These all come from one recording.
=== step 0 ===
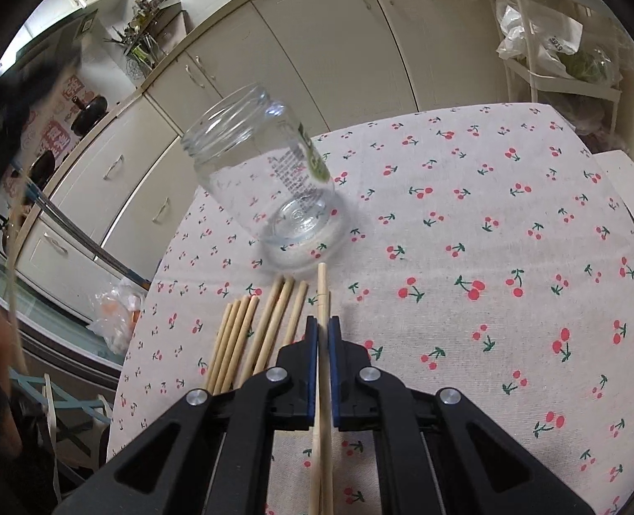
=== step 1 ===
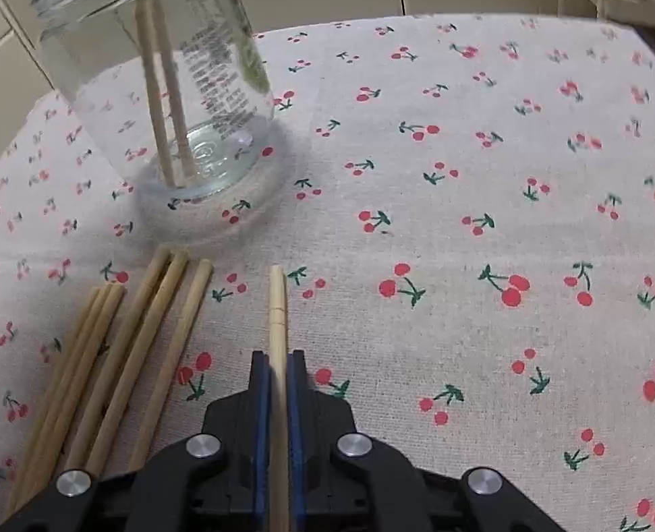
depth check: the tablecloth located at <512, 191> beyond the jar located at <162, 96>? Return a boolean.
true

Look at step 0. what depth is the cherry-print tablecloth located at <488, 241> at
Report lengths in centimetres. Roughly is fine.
approx. 14cm

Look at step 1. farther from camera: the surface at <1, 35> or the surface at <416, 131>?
the surface at <1, 35>

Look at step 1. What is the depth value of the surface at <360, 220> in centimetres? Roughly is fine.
approx. 16cm

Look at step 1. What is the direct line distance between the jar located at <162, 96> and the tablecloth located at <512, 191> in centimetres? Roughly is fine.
approx. 14cm

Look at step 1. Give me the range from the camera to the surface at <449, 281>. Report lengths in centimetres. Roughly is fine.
approx. 14cm

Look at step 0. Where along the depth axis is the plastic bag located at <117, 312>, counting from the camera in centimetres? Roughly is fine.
approx. 58cm

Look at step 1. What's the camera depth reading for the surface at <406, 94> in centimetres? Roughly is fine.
approx. 20cm

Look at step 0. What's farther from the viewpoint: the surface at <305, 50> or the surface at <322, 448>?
the surface at <305, 50>

